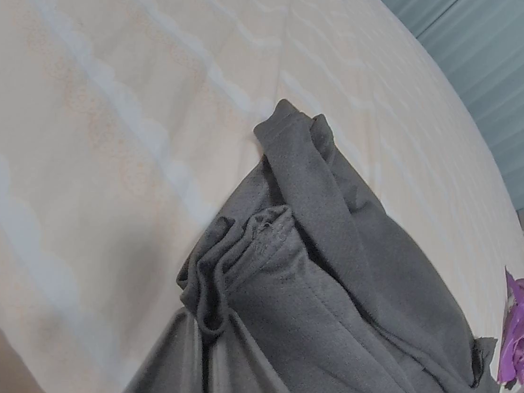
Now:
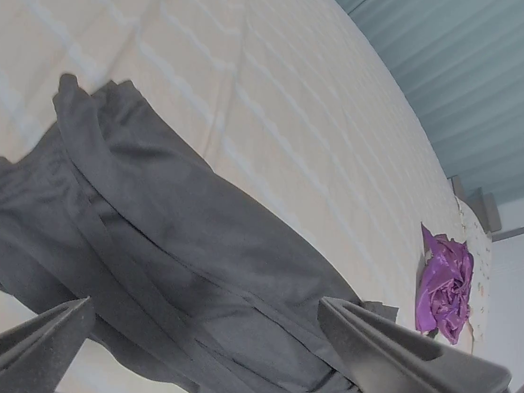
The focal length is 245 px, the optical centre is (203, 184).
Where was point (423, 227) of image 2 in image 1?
[506, 272]
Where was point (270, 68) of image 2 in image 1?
[391, 105]
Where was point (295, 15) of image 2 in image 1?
[387, 44]
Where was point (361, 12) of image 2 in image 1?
[427, 37]
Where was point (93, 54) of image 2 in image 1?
[237, 80]
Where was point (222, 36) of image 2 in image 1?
[349, 68]
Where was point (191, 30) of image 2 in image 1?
[321, 60]
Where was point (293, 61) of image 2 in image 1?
[403, 97]
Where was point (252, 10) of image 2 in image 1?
[358, 39]
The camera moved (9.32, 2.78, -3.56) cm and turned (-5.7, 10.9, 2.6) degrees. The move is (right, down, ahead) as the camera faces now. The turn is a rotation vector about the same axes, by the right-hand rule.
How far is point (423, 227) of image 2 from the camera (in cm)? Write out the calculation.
Match in image 1: (506, 272)
Lens distortion: too large to triangulate
Depth ~ 51.5 cm
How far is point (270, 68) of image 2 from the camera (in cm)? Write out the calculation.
Match in image 1: (391, 105)
Lens distortion: too large to triangulate
Depth ~ 33.5 cm
